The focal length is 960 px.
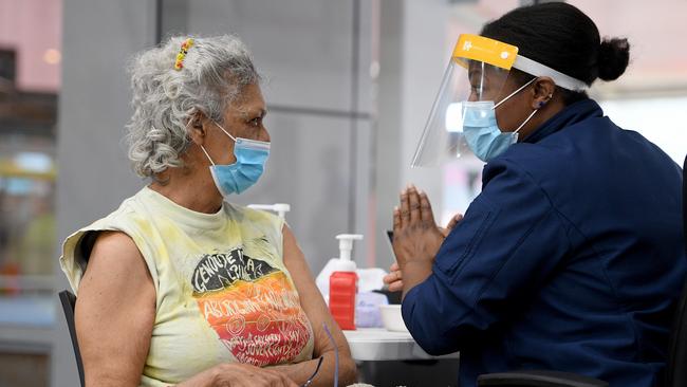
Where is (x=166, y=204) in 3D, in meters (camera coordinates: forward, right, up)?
(2.06, -0.38, -0.02)

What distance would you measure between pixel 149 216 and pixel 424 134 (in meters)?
0.70

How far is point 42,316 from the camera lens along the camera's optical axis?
5848 millimetres

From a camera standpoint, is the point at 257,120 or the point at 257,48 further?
the point at 257,48

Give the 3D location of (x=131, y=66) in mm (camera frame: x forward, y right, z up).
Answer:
(2193, -485, 291)

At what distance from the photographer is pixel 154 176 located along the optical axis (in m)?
2.12

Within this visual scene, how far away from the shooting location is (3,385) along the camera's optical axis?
20.2 ft

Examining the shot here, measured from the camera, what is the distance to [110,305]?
1868mm

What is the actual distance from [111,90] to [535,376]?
3.33m

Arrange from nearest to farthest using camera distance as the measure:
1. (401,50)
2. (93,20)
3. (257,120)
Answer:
(257,120), (93,20), (401,50)

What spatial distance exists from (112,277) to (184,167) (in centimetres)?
34

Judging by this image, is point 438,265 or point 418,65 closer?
point 438,265

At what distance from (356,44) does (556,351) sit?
11.7 ft

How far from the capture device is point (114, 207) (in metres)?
4.51

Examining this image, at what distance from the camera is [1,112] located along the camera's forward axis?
20.0ft

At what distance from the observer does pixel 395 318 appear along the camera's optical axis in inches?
92.5

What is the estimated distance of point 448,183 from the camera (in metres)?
5.56

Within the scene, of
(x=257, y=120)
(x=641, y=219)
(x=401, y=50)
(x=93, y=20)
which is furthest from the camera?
(x=401, y=50)

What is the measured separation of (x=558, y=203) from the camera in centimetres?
183

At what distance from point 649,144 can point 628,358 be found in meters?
0.47

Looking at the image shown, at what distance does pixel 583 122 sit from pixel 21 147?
493 cm

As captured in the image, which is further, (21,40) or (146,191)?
(21,40)

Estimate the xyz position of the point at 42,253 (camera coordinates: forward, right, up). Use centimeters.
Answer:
(611, -192, -38)
